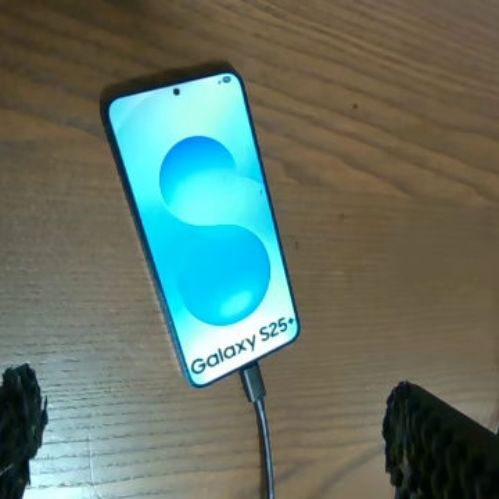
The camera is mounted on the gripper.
Q1. Distance of the phone at column 178, row 124 from the lens? A rough figure will do.
A1. Around 22 centimeters.

Q2. Does the hand's line of travel pass the phone at column 178, row 124 at a distance of 2 centimeters or less? (Y/N)
A2. N

